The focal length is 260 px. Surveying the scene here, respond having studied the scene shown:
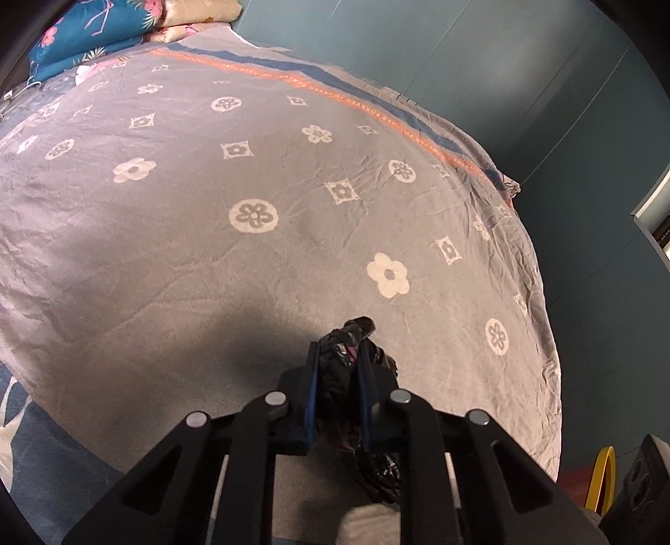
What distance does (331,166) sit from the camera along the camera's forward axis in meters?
0.291

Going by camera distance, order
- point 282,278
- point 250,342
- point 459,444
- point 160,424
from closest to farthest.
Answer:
point 459,444, point 160,424, point 250,342, point 282,278

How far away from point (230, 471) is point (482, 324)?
0.932ft

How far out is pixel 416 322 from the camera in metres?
0.219

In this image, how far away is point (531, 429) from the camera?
198 millimetres

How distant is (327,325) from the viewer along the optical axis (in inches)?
7.24

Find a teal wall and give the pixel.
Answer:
(523, 84)

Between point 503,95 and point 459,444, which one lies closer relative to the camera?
point 459,444

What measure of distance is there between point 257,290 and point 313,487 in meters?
0.136

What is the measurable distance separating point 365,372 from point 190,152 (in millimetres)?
274

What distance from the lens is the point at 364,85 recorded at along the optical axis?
0.516 meters

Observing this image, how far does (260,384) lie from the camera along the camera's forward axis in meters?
0.142

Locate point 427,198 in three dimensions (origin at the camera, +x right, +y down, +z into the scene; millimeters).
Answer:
(128, -120, 329)

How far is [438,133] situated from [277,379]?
0.650 m

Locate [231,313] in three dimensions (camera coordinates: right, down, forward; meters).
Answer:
(-0.068, 0.019, 0.159)

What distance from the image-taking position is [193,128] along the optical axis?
240mm

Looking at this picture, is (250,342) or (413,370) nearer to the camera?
(250,342)

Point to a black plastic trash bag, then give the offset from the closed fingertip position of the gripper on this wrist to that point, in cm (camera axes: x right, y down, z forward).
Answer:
(341,369), offset (0.3, 0.2, -2.2)

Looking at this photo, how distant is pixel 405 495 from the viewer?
0.147 feet
